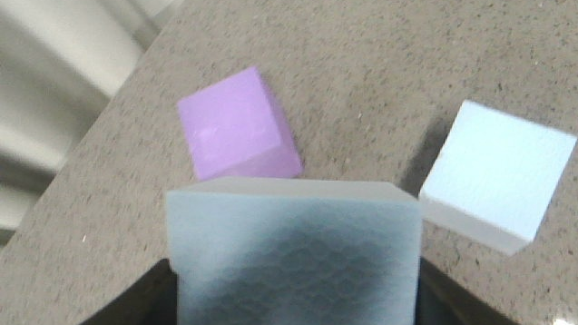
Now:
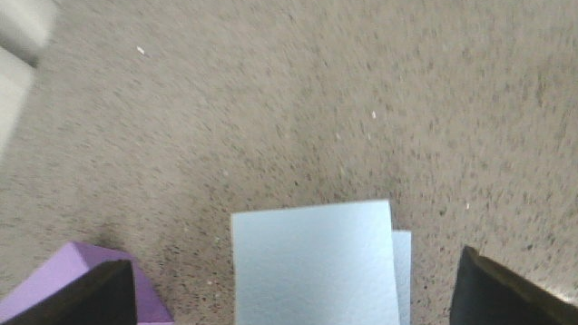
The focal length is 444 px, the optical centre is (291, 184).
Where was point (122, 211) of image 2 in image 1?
[281, 67]
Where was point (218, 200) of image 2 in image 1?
[371, 81]
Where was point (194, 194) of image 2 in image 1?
[350, 71]
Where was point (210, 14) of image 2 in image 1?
out of view
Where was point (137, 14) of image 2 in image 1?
out of view
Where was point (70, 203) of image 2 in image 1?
[237, 49]
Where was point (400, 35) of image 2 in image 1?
out of view
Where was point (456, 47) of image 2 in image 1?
out of view
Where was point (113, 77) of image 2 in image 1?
out of view
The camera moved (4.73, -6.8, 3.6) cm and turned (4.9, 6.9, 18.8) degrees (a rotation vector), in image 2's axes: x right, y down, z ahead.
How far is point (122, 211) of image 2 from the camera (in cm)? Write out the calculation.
Same point in image 1: (281, 67)
Lens distortion: small
Without the rotation = (281, 67) rotated by (-4.9, -6.9, -18.8) degrees = (198, 123)
Shift in y = 123 − 211 = -88 px
Pixels from centre = 123 − 184 = -61 px
Depth = (focal length × move down − pixels from centre × move ahead) ÷ shift = (444 × (-6.8) − (-61) × 3.6) ÷ (-88) = (-3019.2 − (-219.6)) ÷ (-88) = -2799.6 ÷ (-88) = 31.8 cm
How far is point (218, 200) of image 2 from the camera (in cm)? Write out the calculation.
Same point in image 1: (371, 81)
Lens distortion: small
Without the rotation = (371, 81) rotated by (-4.9, -6.9, -18.8) degrees = (287, 109)
Shift in y = 109 − 200 = -91 px
Pixels from centre = 109 − 184 = -75 px
Depth = (focal length × move down − pixels from centre × move ahead) ÷ shift = (444 × (-6.8) − (-75) × 3.6) ÷ (-91) = (-3019.2 − (-270)) ÷ (-91) = -2749.2 ÷ (-91) = 30.2 cm
